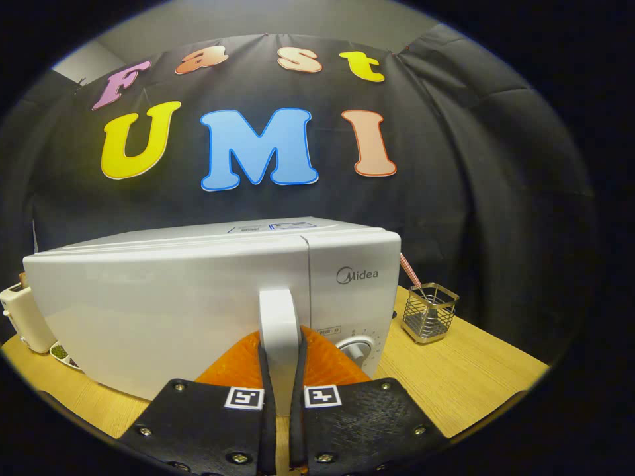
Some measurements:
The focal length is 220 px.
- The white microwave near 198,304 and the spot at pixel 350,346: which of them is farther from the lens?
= spot at pixel 350,346
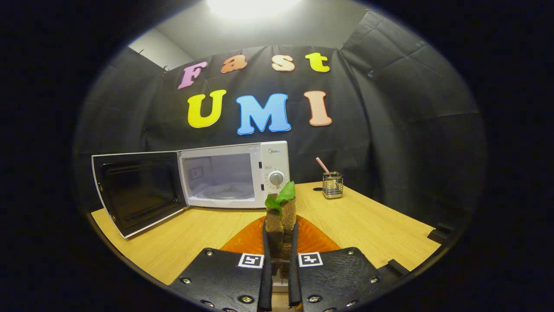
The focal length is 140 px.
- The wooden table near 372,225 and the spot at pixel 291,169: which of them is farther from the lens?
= spot at pixel 291,169
